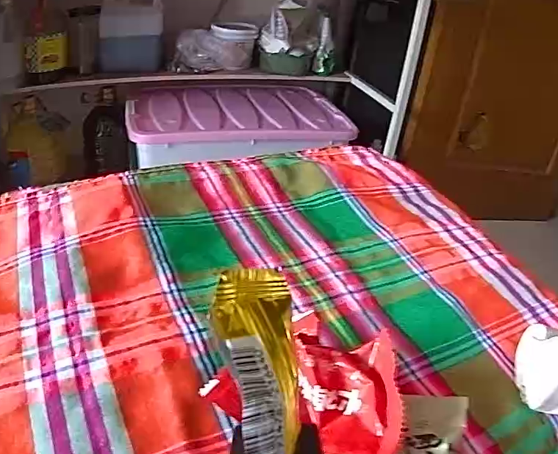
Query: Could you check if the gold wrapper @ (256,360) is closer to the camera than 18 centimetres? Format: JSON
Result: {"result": true}
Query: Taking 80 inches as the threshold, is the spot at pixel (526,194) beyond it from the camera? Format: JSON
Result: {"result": false}
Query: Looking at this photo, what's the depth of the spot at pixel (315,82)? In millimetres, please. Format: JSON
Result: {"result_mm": 1306}
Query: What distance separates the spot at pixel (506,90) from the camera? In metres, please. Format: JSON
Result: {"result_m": 1.196}
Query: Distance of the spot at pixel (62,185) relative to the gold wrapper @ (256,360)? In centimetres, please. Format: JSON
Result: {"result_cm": 28.8}
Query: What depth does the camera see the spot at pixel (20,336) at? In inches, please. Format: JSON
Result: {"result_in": 8.0}
